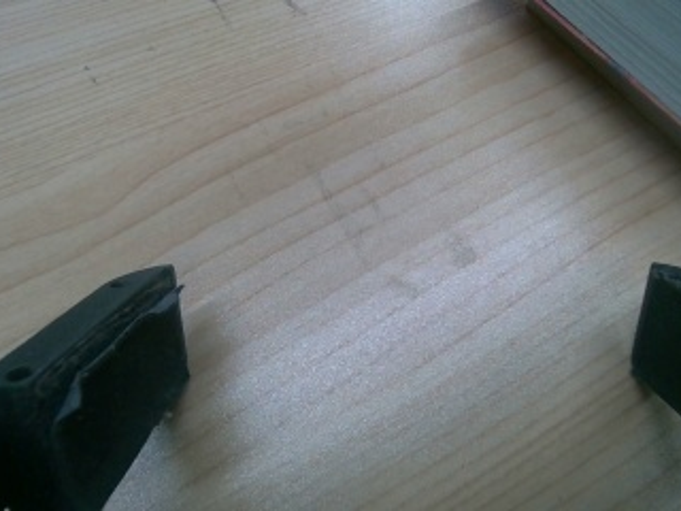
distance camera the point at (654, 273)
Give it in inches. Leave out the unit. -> 3.1
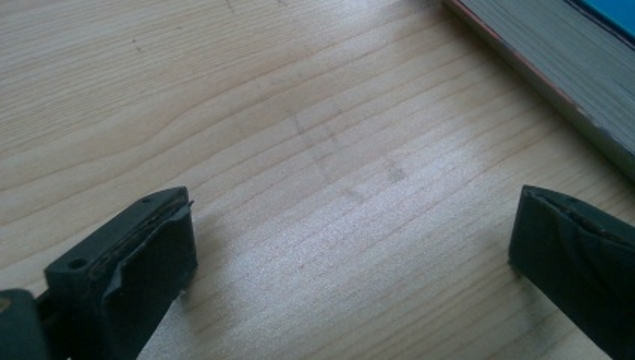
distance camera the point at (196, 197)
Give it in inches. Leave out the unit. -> 4.2
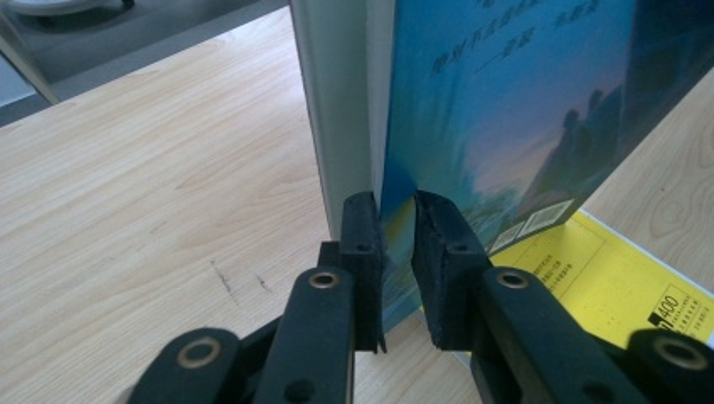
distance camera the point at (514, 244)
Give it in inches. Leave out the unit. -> 9.8
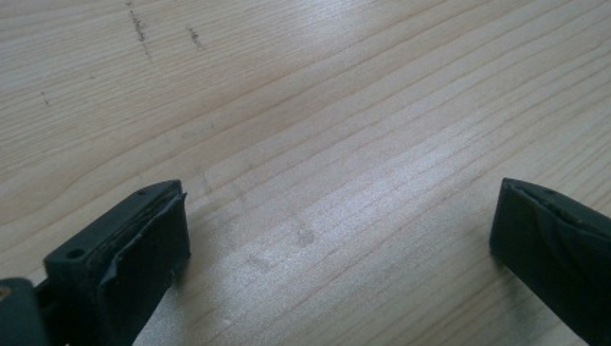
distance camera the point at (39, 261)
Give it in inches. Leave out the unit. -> 3.8
